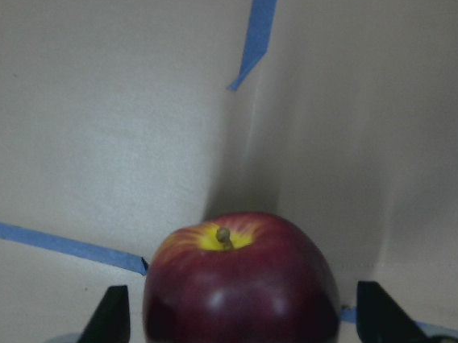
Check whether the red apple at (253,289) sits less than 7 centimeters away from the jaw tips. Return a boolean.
true
